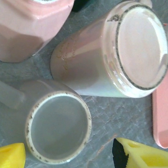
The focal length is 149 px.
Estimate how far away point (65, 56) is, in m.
0.169
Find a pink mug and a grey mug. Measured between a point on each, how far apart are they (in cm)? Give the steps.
Pink mug: at (110, 56), depth ≈ 11.1 cm
Grey mug: at (59, 126), depth ≈ 10.6 cm
Difference in the image plane ≈ 6.4 cm
Depth difference = 11.1 - 10.6 = 0.5 cm
Distance = sqrt(difference in the image plane^2 + depth difference^2) = sqrt(6.4^2 + 0.5^2) = 6.4 cm
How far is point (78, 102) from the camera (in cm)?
11.2
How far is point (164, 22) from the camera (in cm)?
33.8
